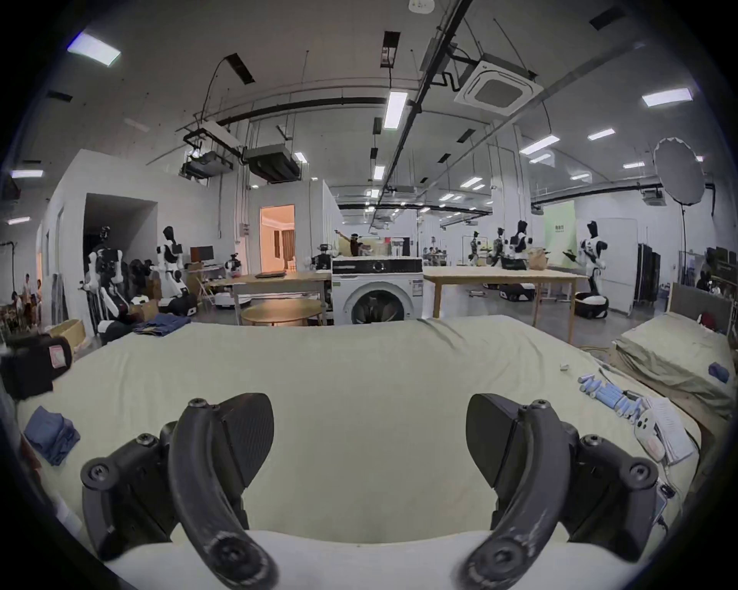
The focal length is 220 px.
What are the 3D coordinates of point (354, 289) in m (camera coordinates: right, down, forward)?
(-0.088, -0.036, 1.377)

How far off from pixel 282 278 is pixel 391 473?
4.891 feet

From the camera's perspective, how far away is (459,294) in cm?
462.7

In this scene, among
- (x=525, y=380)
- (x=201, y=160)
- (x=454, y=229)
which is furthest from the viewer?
(x=454, y=229)

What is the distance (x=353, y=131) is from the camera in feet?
20.40

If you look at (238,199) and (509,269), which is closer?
(509,269)

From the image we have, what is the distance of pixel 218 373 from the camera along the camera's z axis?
1.672 ft

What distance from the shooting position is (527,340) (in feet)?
2.21

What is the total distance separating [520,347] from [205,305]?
5.00 metres

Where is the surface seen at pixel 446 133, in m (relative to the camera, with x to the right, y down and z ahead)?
(2.793, -5.780, 6.130)

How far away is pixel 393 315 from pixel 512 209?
20.405ft

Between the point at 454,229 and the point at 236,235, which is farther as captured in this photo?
the point at 454,229

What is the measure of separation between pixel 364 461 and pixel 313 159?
9834mm

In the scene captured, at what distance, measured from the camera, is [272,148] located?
4.15 meters

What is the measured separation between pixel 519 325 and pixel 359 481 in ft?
3.09

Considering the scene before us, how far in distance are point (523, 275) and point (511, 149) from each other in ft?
21.17

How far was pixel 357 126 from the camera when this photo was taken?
234.72 inches

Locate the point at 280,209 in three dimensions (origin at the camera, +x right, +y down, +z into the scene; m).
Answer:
(-2.791, -2.701, 6.177)

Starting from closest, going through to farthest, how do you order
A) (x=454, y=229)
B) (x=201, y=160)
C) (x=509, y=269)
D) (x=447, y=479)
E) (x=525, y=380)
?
(x=447, y=479), (x=525, y=380), (x=509, y=269), (x=201, y=160), (x=454, y=229)

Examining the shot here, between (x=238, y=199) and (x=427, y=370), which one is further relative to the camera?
(x=238, y=199)

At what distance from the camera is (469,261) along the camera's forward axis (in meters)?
6.32

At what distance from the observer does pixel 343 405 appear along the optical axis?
0.42 metres

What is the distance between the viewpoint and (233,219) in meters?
5.12
